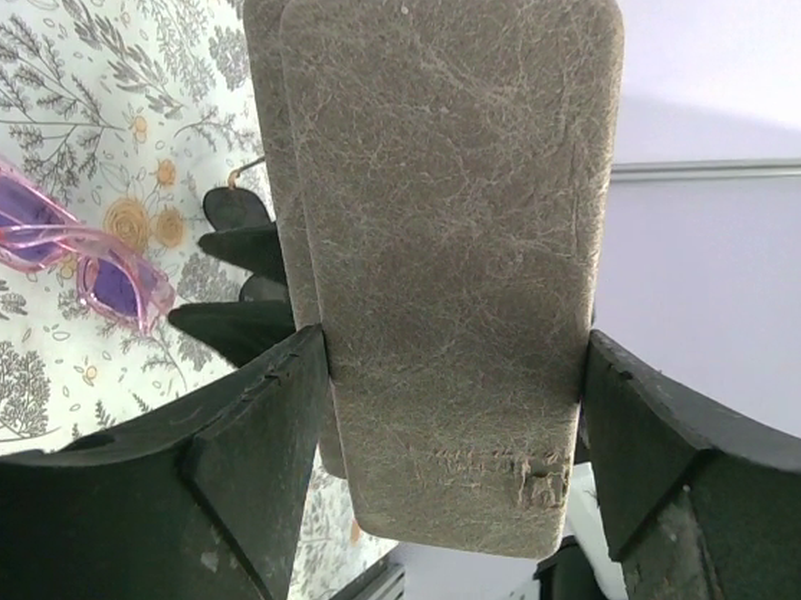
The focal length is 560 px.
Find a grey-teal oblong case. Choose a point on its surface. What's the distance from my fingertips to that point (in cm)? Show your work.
Where the fingertips would meet: at (450, 337), depth ≈ 14.9 cm
Grey-teal oblong case: at (453, 104), depth ≈ 10.8 cm
Forward = object depth - fingertip depth = 10.8 - 14.9 = -4.1 cm
Right of the fingertips ≈ 0.1 cm
Down from the fingertips ≈ -5.0 cm
Total distance = sqrt(forward^2 + right^2 + down^2) = sqrt((-4.1)^2 + 0.1^2 + (-5.0)^2) = 6.5 cm
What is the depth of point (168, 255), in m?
0.40
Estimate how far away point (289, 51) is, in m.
0.11
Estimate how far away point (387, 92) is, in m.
0.11
